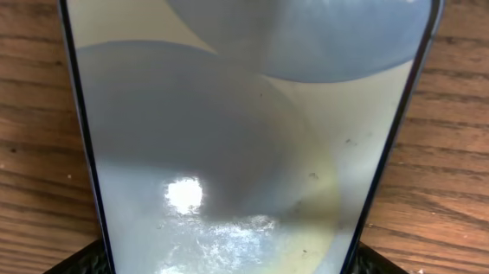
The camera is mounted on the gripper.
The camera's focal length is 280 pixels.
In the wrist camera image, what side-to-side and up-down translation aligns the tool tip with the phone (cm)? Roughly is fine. Shift 1 cm right and 6 cm up.
